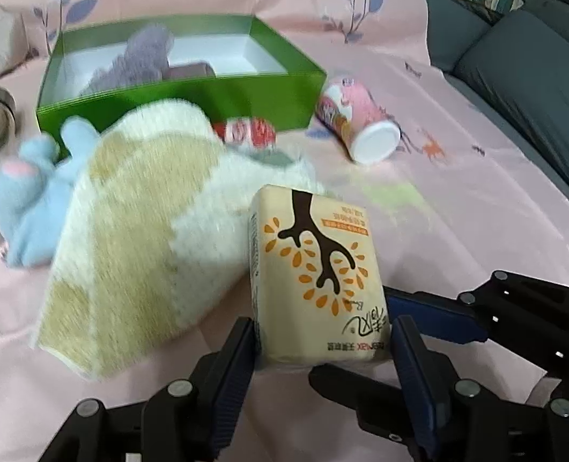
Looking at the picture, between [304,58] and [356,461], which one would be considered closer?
[356,461]

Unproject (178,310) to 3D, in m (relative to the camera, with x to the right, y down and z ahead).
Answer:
(-0.059, 0.042, 0.171)

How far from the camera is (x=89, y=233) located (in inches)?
6.02

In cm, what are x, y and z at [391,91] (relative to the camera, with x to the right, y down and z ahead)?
(16.8, -22.8, 48.0)

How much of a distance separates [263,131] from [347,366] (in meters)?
0.19

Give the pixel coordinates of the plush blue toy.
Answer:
[33,198]

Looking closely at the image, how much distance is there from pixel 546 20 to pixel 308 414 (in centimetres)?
116.5

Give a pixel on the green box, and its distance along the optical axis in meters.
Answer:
[183,89], 0.236 meters

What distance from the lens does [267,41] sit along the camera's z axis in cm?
37.0

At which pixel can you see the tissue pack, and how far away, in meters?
(315, 278), 0.113 meters

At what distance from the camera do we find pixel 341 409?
16.8cm

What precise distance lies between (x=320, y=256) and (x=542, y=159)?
823mm

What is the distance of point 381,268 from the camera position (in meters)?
0.24

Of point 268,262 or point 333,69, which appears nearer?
point 268,262

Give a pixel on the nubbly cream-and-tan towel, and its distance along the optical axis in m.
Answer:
(141, 224), 0.157 m

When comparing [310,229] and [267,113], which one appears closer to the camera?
[310,229]

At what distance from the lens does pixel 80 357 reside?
5.89 inches

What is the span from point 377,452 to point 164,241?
0.544 ft

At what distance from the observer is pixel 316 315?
106 millimetres

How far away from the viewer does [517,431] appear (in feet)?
0.17

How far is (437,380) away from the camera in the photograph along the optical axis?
2.87 inches
